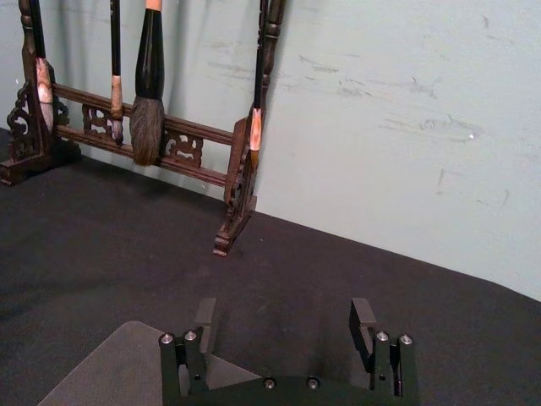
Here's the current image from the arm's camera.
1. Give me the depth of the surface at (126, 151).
Close to 352 mm.
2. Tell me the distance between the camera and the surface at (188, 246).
325 mm.
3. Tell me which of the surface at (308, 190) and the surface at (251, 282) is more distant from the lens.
The surface at (308, 190) lies farther out.
